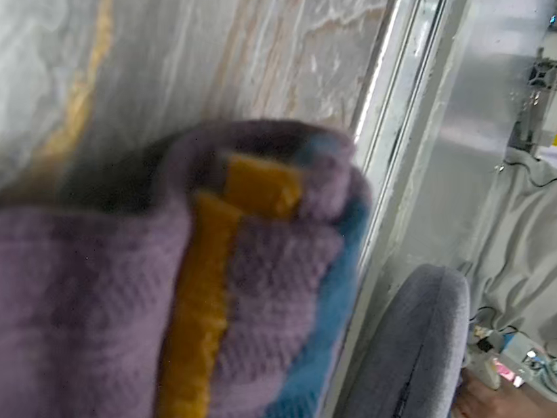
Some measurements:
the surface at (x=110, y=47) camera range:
0.051 m.
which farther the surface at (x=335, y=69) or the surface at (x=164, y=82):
The surface at (x=335, y=69).
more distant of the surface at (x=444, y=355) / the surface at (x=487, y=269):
The surface at (x=487, y=269).
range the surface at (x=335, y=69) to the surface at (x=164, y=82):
0.057 m.
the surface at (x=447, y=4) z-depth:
0.168 m.
